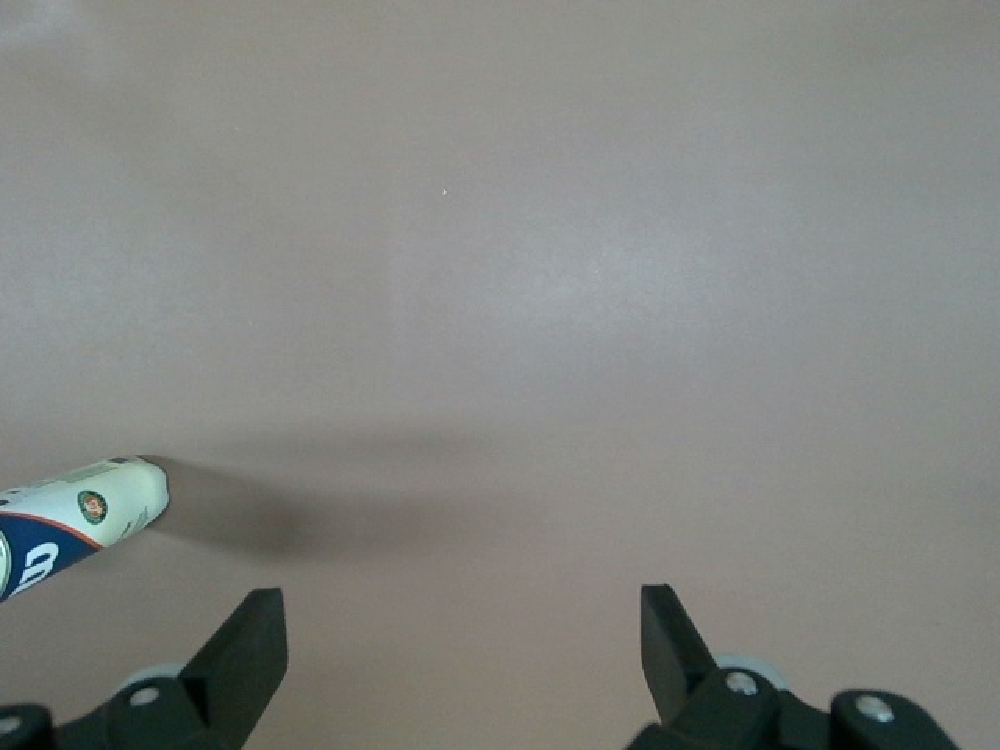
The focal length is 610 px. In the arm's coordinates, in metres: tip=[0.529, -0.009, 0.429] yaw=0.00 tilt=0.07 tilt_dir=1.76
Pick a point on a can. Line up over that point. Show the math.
Can: pixel (78, 508)
Spot straight below the gripper: (494, 419)
Offset right in the picture ≈ -0.306 m
Offset up in the picture ≈ -0.047 m
Picture right, in the arm's axes = (cos(yaw), sin(yaw)) = (cos(0.00), sin(0.00)) = (1.000, 0.000)
Picture up, in the arm's axes = (-sin(yaw), cos(yaw)) = (0.000, 1.000)
Move = offset right × picture right + offset up × picture up = -0.306 × (1.000, 0.000) + (-0.047) × (0.000, 1.000) = (-0.306, -0.047) m
Goal = tip + move = (0.529, -0.009) + (-0.306, -0.047) = (0.223, -0.056) m
Distance to move = √((-0.306)² + (-0.047)²) = 0.310 m
Lined up before moving (within 0.02 m)? 0.310 ≥ 0.02, so no
